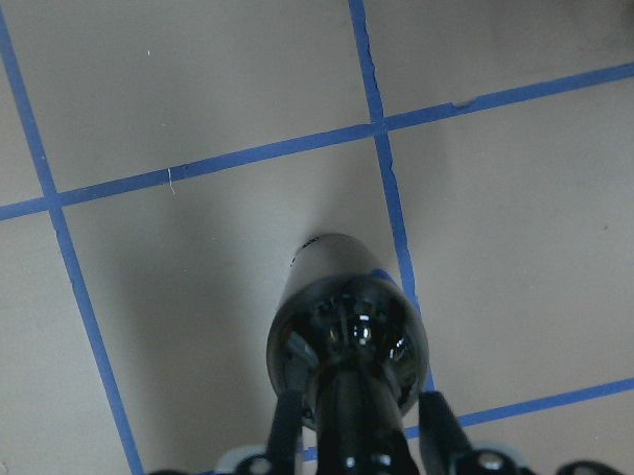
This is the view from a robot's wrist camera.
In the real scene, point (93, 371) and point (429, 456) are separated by 0.313 metres, point to point.
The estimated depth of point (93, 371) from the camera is 0.374 metres.
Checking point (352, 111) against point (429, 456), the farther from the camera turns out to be point (352, 111).
